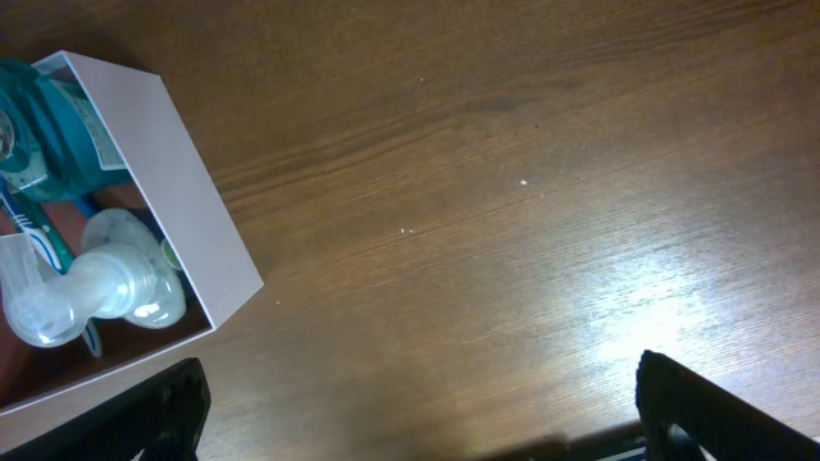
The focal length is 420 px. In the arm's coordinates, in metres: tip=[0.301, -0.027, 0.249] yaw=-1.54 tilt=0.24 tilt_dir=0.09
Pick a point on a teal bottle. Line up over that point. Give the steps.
Teal bottle: at (60, 161)
Where the gripper would land: (412, 212)
Gap right in the picture ≈ -0.194 m
Gap up in the picture ≈ 0.044 m
Picture right, in the arm's axes = (cos(yaw), sin(yaw)) = (cos(-1.54), sin(-1.54)) = (0.031, -1.000)
Picture up, in the arm's axes = (-sin(yaw), cos(yaw)) = (1.000, 0.031)
Move = gap right · picture right + gap up · picture up = -0.194 · (0.031, -1.000) + 0.044 · (1.000, 0.031) = (0.038, 0.195) m
Target = tip + move = (0.301, -0.027) + (0.038, 0.195) = (0.339, 0.168) m
Distance to move = √(0.038² + 0.195²) = 0.199 m
Lined up already (within 0.02 m)? 0.199 ≥ 0.02, so no
